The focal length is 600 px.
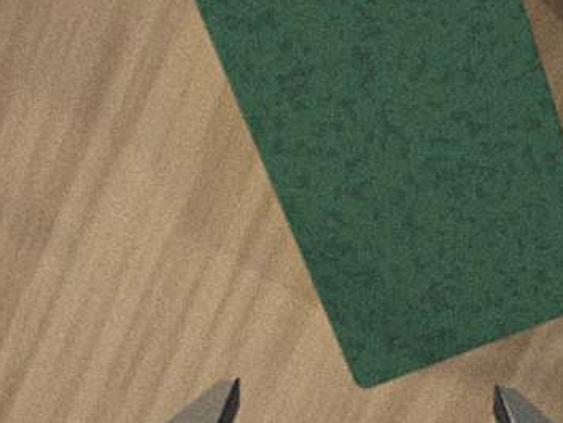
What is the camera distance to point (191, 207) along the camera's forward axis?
0.624ft

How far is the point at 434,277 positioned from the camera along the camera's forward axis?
0.507 ft

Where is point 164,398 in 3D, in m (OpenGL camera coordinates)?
(-0.037, -0.060, -0.209)

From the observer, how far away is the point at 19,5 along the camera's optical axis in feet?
0.581

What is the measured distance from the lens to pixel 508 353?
0.196 metres

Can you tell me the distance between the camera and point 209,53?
0.176m

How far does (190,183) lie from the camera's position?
18.8cm

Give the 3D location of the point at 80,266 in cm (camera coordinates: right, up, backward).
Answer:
(-6.1, -1.6, -19.8)

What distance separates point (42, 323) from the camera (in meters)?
0.205

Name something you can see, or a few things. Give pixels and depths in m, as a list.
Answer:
- sponge (409, 132): 0.144 m

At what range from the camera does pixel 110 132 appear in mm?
186
